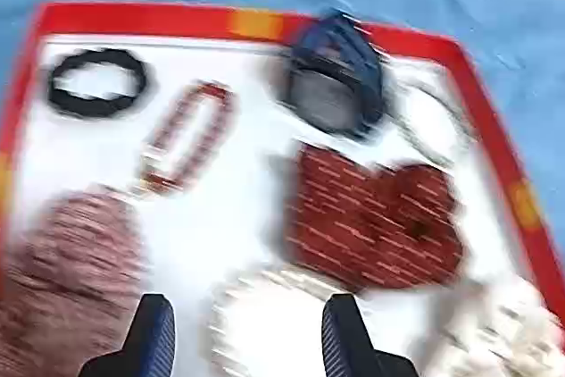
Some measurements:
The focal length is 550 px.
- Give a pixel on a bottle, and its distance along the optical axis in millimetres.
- I can't tell, because I don't see any bottle.
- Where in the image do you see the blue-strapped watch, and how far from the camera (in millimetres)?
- (334, 89), 276 millimetres
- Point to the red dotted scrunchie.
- (374, 228)
